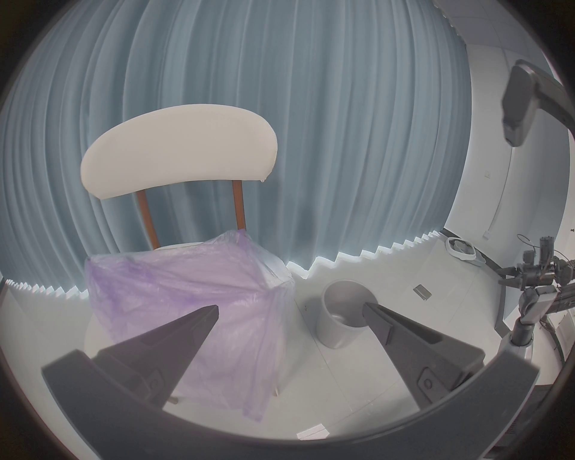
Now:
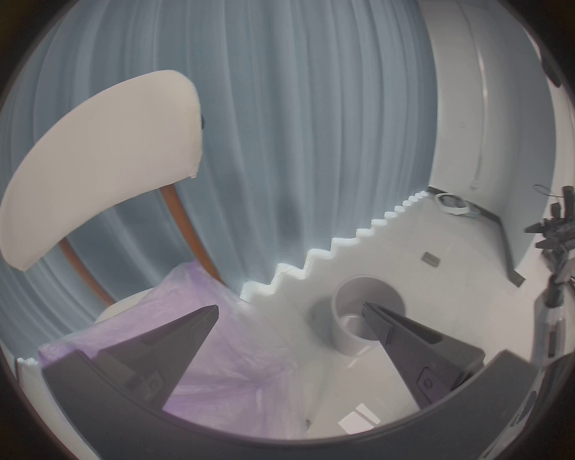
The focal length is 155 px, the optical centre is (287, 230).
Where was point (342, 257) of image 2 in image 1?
[343, 270]
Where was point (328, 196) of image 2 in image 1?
[342, 215]
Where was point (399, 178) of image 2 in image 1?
[412, 215]
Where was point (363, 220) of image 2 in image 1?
[369, 244]
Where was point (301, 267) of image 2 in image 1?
[307, 268]
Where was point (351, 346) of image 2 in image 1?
[329, 331]
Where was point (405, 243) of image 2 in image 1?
[403, 273]
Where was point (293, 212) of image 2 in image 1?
[311, 221]
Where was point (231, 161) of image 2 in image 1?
[275, 172]
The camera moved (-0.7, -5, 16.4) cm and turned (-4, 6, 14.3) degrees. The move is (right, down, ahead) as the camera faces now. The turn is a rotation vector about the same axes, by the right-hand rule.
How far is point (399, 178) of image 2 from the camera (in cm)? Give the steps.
Match in image 1: (412, 215)
Lens distortion: too large to triangulate
Depth ≈ 103.3 cm
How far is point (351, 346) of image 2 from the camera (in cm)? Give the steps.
Match in image 1: (329, 331)
Lens distortion: too large to triangulate
Depth ≈ 36.9 cm
